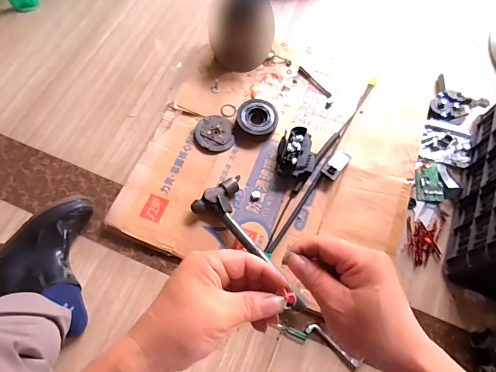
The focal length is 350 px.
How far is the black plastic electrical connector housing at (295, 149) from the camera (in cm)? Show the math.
Opposite edges: (295, 126), (295, 178)
Actual size ≈ 12.3 cm
Apparent size = 178 - 126 = 52 px
Depth = focal length · actual size / apparent size = 350 · 12.3 / 52 = 82.8 cm
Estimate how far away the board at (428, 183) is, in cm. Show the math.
Opposite edges: (429, 164), (429, 202)
Actual size ≈ 9.3 cm
Apparent size = 202 - 164 = 38 px
Depth = focal length · actual size / apparent size = 350 · 9.3 / 38 = 85.7 cm
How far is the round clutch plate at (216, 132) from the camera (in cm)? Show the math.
Opposite edges: (193, 136), (234, 136)
Actual size ≈ 10.3 cm
Apparent size = 234 - 193 = 41 px
Depth = focal length · actual size / apparent size = 350 · 10.3 / 41 = 87.9 cm
